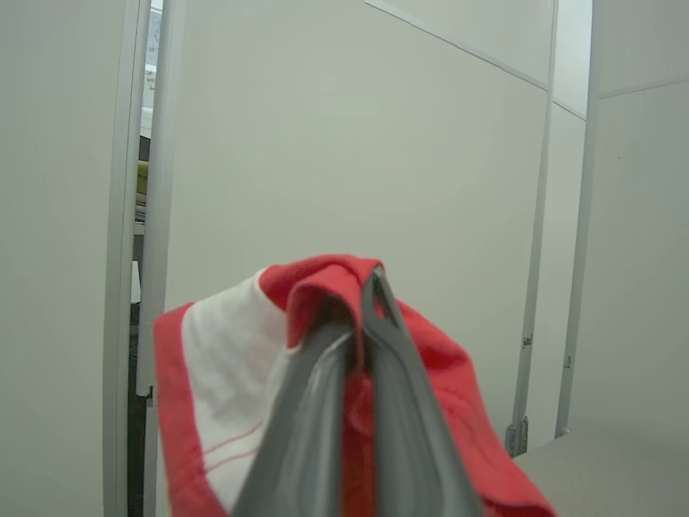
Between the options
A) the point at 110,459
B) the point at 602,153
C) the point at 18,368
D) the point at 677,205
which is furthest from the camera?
the point at 602,153

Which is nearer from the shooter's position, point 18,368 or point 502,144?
point 18,368

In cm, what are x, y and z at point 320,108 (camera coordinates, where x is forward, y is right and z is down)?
(63.1, -4.4, -27.2)

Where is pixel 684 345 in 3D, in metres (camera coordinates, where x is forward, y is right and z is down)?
(0.704, 0.743, 0.192)

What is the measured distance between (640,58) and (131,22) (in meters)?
1.027

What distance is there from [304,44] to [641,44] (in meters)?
0.781

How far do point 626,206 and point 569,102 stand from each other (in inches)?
12.11

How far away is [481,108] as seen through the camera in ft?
2.757

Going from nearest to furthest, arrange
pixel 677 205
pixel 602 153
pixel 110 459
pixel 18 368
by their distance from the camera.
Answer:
pixel 18 368 < pixel 110 459 < pixel 677 205 < pixel 602 153

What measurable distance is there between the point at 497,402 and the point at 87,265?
1.080 metres

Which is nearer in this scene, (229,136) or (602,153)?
(229,136)

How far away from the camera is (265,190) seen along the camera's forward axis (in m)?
0.602

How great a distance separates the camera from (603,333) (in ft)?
2.729

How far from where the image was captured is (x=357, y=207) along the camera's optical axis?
0.699 meters

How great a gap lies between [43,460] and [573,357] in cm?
110.8

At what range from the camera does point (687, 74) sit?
682mm

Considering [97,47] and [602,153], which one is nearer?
[97,47]

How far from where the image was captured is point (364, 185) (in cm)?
70.0

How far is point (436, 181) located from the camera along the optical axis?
797mm

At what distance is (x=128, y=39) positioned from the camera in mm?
488

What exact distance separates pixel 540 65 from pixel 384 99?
1.693ft

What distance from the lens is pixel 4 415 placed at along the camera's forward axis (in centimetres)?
45.8

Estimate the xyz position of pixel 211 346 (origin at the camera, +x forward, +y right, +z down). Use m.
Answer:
(0.104, -0.039, 0.026)
